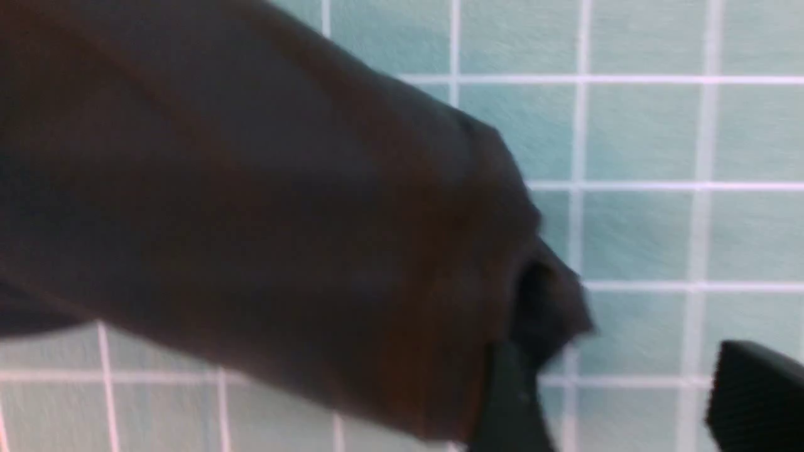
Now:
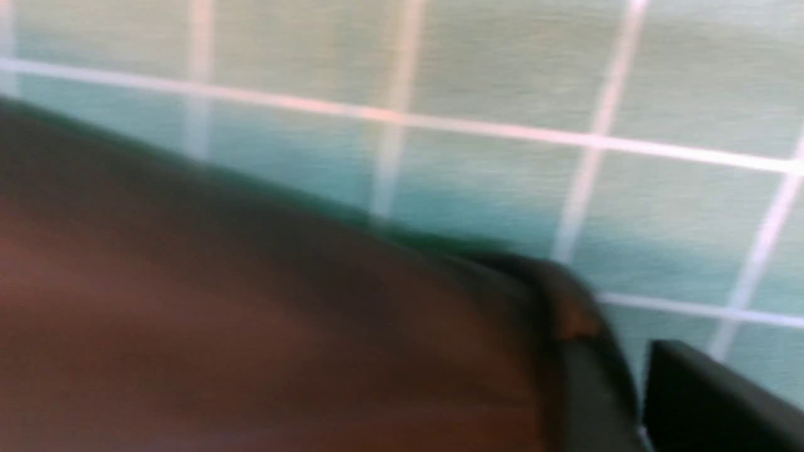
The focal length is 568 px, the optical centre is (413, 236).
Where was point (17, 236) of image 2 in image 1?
out of view
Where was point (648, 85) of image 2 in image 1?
[345, 25]
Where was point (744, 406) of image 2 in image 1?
on the gripper
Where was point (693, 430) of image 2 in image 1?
on the gripper
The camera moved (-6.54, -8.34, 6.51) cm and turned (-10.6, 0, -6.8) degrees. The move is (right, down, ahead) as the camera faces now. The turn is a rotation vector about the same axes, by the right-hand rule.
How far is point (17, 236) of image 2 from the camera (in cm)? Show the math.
In image 1: out of view, so can't triangulate
Depth ≈ 11.9 cm
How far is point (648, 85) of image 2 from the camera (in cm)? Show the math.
In image 1: (345, 25)
Lens distortion: small
Without the rotation = (345, 25) rotated by (10.6, 0, 6.8) degrees = (373, -112)
Parallax in x = 373 - 648 = -275 px
Pixels from centre = 373 - 413 = -40 px
Depth = (focal length × move right - pixels from centre × move ahead) / parallax = (568 × (-6.54) - (-40) × 6.51) / (-275) = (-3714.72 - (-260.4)) / (-275) = -3454.32 / (-275) = 12.6 cm
